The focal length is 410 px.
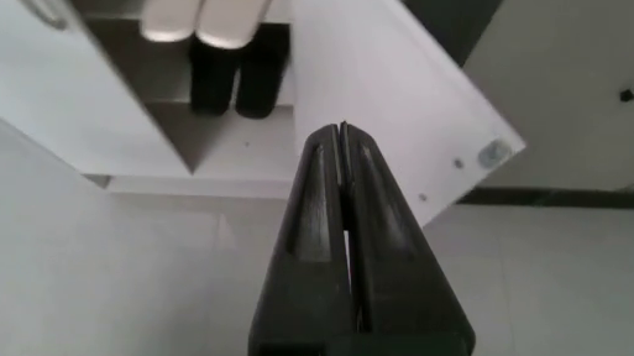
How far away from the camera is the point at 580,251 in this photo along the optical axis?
1.140 m

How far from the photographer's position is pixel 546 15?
44.0 centimetres

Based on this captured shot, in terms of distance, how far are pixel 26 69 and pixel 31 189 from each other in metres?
0.828

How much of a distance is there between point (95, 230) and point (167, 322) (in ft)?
1.094

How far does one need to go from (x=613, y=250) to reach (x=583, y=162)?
0.483 meters

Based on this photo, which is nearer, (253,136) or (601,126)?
(601,126)

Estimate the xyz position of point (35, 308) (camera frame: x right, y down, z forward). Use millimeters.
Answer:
(-741, 343, 1046)

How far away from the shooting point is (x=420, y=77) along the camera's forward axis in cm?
30.2

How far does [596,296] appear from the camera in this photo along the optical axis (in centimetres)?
111.8

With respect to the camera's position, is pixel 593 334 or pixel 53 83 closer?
pixel 53 83

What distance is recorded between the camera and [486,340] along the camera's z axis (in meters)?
1.058

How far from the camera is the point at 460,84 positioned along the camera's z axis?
0.876 ft

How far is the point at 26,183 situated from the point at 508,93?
4.226 feet

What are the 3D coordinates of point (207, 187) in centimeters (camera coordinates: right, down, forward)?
(-31.7, 2.5, 114.7)

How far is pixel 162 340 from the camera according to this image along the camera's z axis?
1036 millimetres

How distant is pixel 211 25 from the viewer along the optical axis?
52.9 centimetres

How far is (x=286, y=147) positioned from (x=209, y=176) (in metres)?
0.210

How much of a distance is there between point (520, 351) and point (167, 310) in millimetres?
928

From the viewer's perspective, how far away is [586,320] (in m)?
1.097

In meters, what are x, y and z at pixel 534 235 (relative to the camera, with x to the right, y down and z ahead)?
(0.615, 0.162, 1.150)

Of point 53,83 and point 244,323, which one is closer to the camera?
point 53,83
